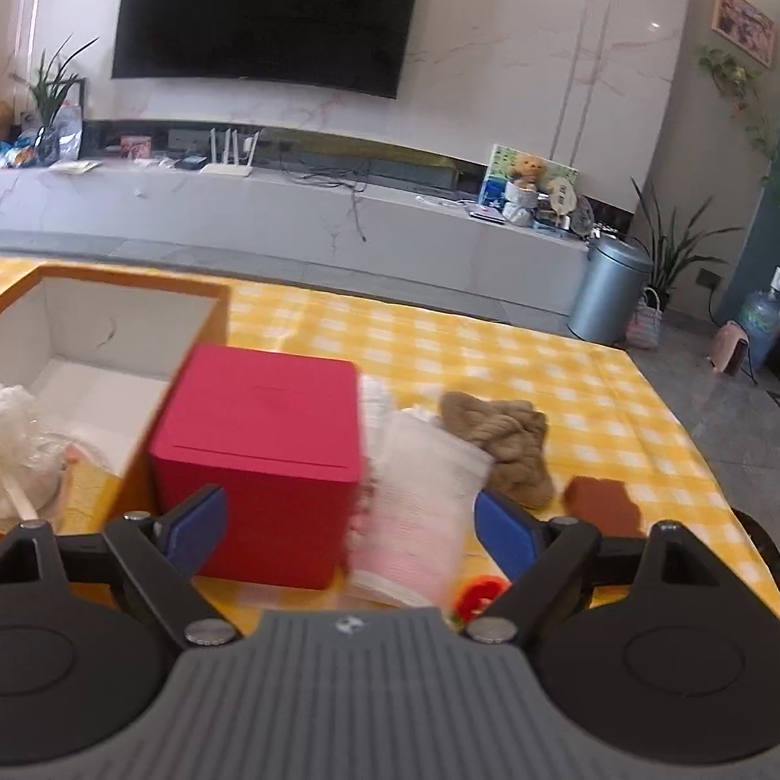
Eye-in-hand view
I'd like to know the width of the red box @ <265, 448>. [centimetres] Probably around 11.3 centimetres.
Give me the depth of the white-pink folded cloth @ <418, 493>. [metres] 0.335 metres, roughly.
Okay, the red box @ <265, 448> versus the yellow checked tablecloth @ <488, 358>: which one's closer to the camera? That's the red box.
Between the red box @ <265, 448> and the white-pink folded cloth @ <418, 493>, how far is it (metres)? I get 0.133 metres.
